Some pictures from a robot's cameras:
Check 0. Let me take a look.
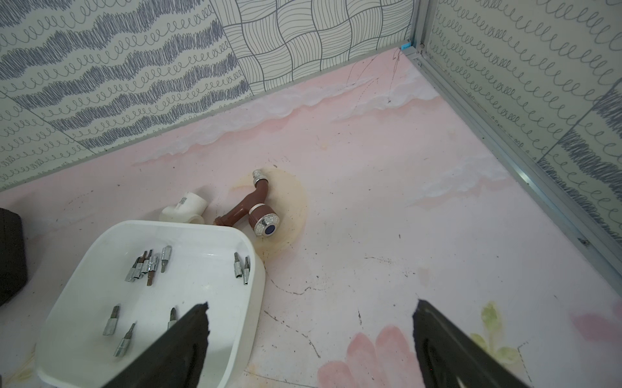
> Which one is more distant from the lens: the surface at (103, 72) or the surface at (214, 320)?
the surface at (103, 72)
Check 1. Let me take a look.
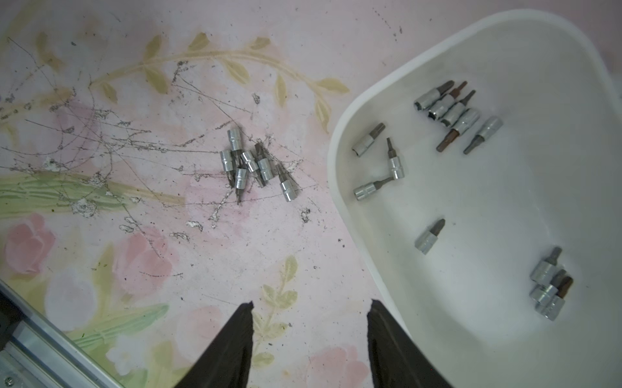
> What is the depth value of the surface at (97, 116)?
21.4 cm
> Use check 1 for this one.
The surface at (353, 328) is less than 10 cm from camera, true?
no
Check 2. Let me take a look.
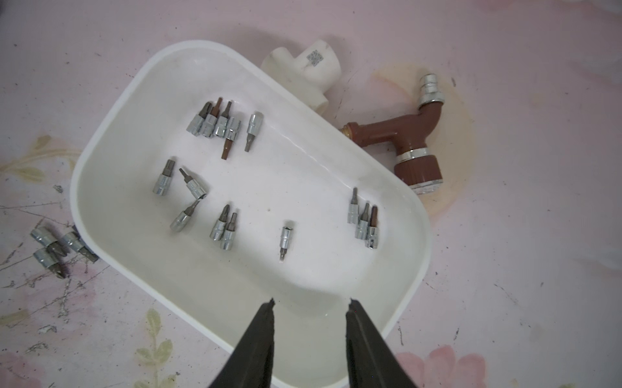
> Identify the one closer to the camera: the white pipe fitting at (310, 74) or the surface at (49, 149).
the white pipe fitting at (310, 74)
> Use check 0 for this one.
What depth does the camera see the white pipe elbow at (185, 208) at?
32.8 cm
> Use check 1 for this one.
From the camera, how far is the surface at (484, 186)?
18.9 cm
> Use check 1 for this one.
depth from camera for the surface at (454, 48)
12.8 cm
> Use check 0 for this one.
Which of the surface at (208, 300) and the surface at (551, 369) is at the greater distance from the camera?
the surface at (208, 300)
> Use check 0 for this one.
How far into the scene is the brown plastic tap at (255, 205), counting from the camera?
31.0 cm
